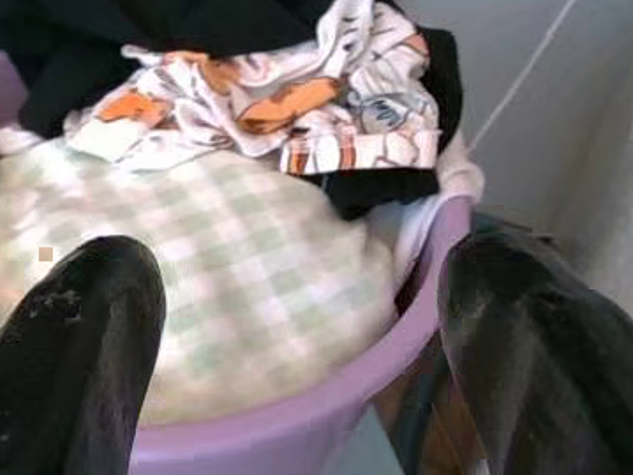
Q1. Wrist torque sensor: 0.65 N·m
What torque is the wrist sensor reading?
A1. 0.65 N·m

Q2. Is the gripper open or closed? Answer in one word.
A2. Open

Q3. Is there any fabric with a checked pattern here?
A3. Yes, there is

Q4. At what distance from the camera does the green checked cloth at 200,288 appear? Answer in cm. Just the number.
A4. 33.7

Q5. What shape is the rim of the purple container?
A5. Curved and rounded

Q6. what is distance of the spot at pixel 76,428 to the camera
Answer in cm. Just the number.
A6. 6.2

